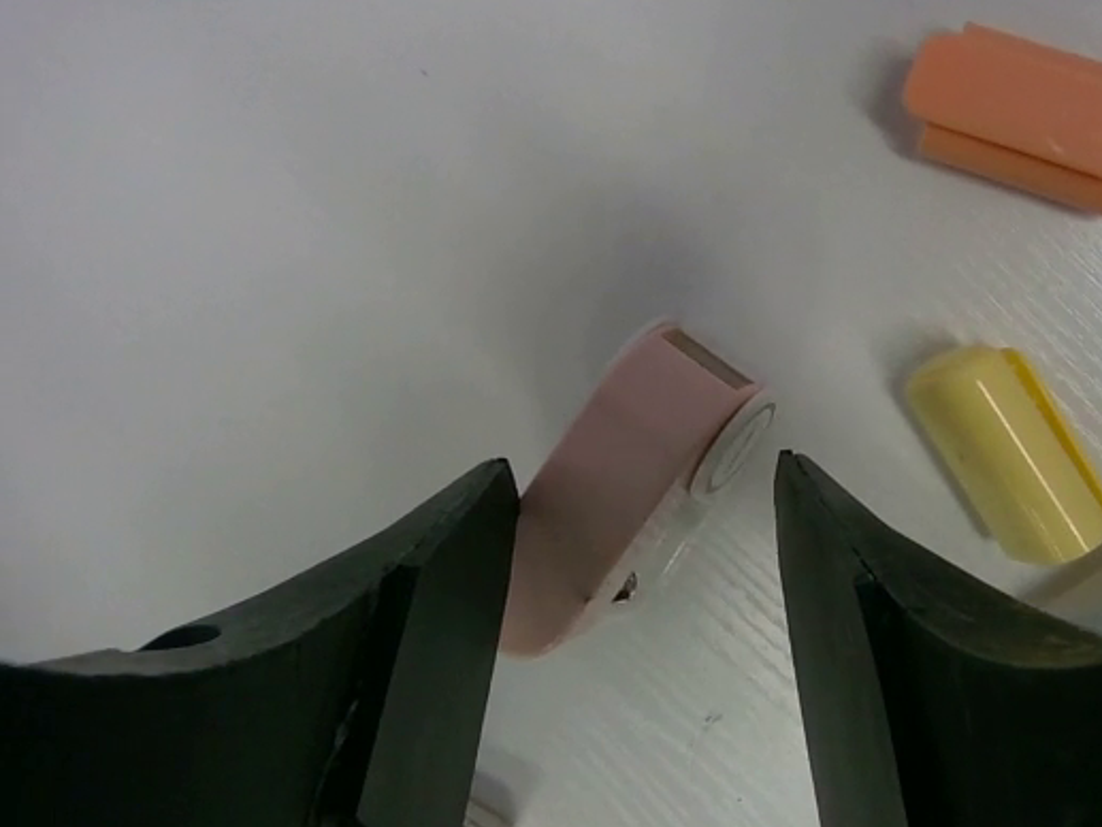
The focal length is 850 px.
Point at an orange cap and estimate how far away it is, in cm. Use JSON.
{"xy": [1064, 126], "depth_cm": 13.9}
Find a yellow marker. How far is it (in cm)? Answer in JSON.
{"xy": [983, 408], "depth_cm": 14.5}
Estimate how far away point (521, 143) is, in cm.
17.7
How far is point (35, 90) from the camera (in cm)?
20.6
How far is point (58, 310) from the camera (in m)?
0.214
